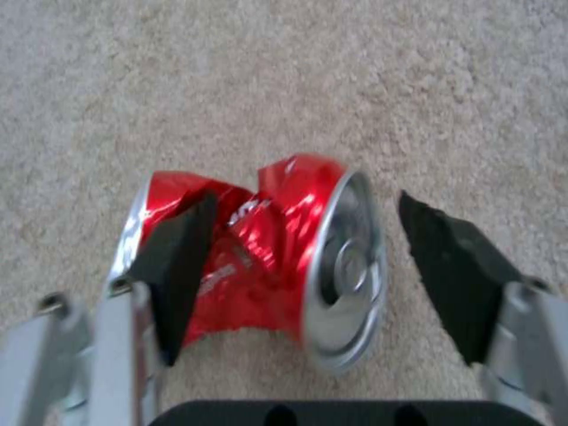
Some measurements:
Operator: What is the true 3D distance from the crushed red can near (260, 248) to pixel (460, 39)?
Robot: The distance separating the crushed red can near (260, 248) and pixel (460, 39) is roughly 160 millimeters.
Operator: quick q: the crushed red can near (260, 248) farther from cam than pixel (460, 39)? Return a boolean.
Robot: False
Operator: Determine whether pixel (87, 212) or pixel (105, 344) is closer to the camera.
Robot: Between pixel (87, 212) and pixel (105, 344), the one that comes first in depth is pixel (105, 344).
